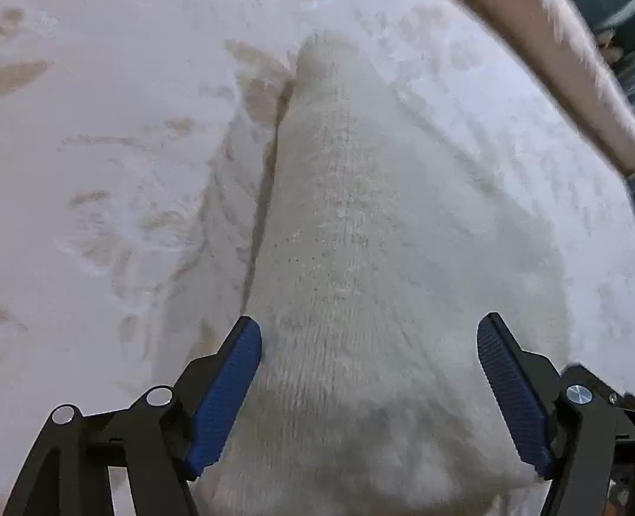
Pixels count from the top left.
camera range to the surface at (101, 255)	152 millimeters
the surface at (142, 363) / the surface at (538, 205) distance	471 millimeters
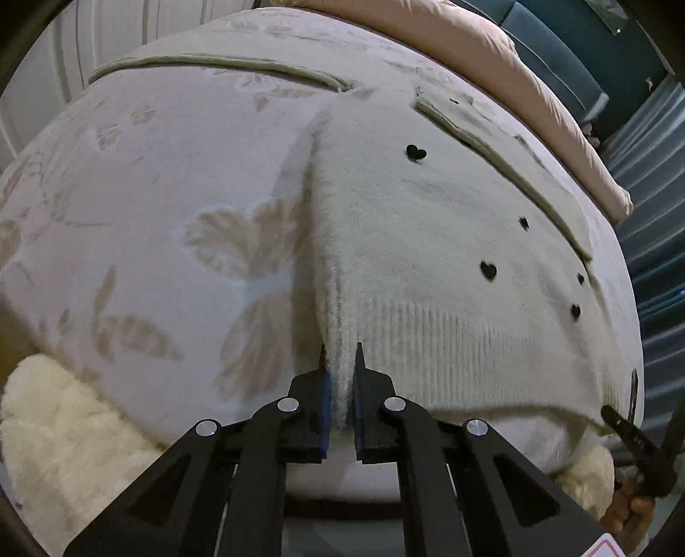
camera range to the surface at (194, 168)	146 millimeters
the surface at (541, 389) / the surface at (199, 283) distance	259 millimeters
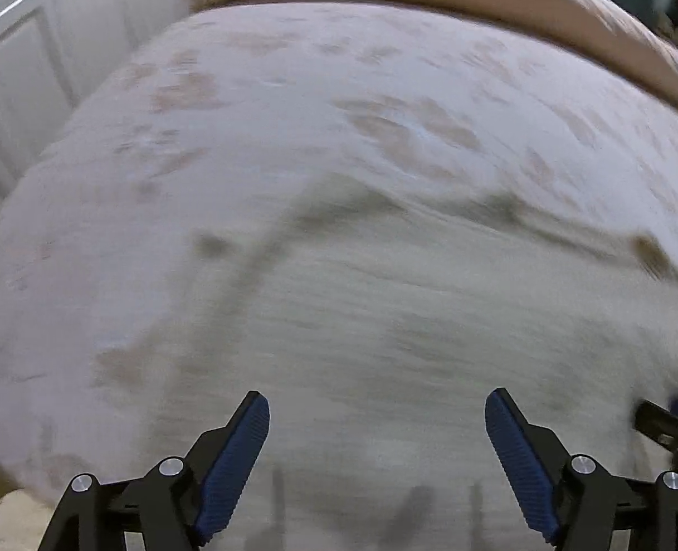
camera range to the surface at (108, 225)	224 millimeters
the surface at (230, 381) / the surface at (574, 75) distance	660 millimeters
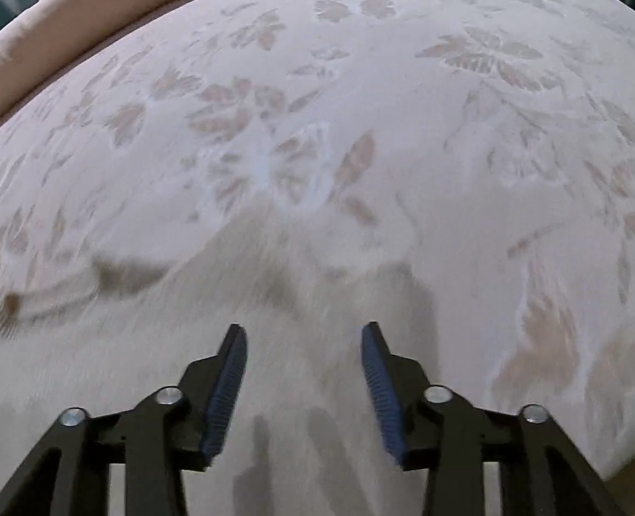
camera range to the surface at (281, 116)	258 millimeters
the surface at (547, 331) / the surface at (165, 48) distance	538 millimeters
